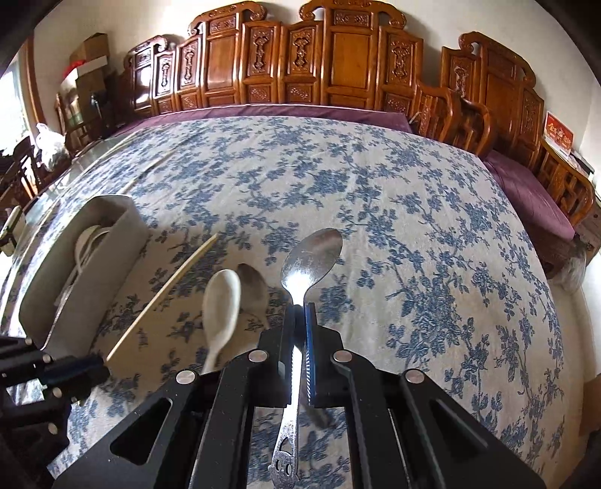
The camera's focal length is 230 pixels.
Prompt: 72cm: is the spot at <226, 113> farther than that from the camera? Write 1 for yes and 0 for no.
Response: 1

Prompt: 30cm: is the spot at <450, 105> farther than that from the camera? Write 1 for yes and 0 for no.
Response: 1

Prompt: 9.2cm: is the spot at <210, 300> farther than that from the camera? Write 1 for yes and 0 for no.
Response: 1

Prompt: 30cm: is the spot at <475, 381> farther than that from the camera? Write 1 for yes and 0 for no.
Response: 0

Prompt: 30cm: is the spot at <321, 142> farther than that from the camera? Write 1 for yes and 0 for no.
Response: 1

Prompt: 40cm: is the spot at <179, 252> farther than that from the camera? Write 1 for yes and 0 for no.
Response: 0

